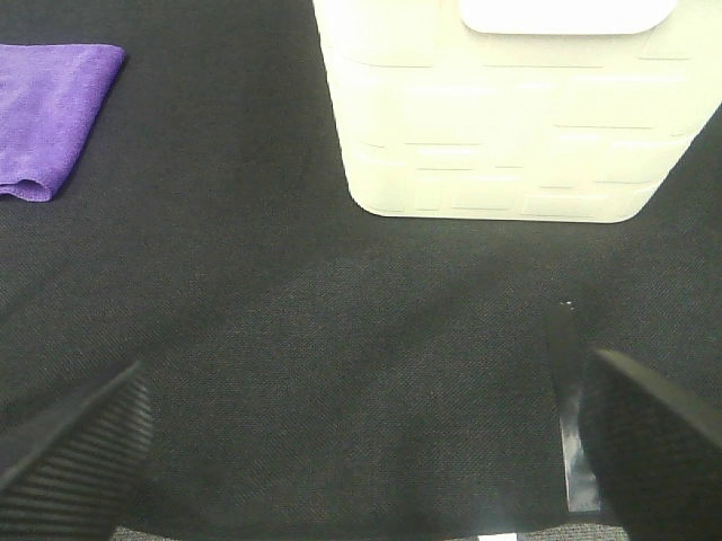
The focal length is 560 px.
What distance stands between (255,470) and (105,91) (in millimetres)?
320

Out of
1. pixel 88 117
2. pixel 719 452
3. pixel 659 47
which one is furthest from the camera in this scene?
pixel 88 117

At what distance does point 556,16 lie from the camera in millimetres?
236

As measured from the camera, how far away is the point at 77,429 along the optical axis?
0.273 ft

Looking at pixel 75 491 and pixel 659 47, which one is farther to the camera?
pixel 659 47

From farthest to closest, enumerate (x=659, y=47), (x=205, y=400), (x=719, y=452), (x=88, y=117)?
(x=88, y=117), (x=205, y=400), (x=659, y=47), (x=719, y=452)

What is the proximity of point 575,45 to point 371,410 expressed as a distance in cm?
20.3

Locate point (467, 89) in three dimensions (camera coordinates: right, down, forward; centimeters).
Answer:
(5.2, -7.9, 27.5)

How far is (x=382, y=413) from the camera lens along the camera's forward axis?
0.986 ft

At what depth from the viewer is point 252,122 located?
1.409 ft

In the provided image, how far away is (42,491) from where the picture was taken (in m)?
0.075

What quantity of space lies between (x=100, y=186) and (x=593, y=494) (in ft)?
1.155

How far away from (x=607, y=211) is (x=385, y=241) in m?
0.140

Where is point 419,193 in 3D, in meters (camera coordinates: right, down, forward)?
(0.036, -0.036, 0.352)

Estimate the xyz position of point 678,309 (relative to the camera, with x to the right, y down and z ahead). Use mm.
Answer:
(187, 34, 335)

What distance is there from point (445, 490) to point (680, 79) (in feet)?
0.733

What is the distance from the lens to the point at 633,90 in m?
0.269

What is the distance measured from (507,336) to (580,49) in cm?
15.9

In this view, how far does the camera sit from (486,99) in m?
0.280

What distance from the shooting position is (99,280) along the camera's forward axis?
13.61 inches

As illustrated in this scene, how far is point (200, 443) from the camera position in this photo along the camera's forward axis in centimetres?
29.0

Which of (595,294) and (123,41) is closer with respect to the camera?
(595,294)

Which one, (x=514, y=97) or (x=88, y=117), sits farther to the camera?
(x=88, y=117)
